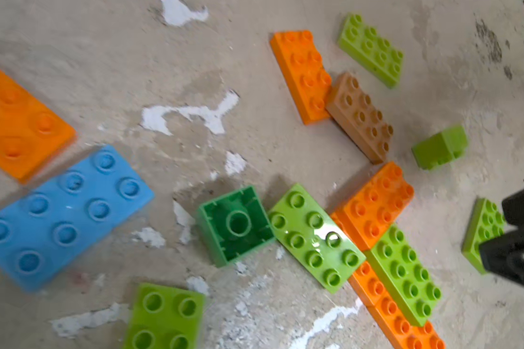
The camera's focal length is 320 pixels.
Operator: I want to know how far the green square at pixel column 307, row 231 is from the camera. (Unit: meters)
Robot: 0.193
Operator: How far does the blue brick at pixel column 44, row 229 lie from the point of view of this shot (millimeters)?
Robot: 137
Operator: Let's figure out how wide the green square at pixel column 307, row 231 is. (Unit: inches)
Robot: 1.2
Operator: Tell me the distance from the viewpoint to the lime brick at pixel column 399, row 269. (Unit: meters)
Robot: 0.221
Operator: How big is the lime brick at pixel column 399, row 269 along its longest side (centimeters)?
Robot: 6.3
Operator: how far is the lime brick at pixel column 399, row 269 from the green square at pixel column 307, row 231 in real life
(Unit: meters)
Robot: 0.074
